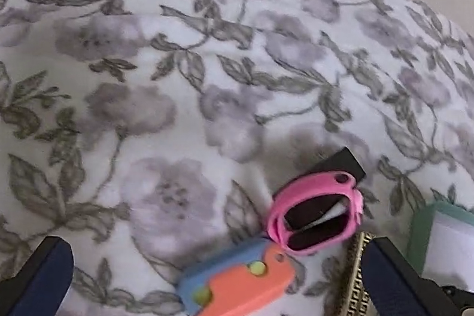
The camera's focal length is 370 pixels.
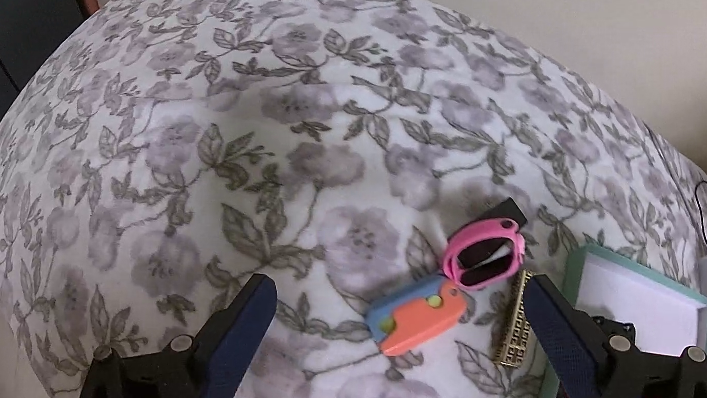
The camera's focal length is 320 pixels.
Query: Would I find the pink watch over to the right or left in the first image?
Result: Right.
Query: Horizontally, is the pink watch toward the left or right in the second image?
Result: Right.
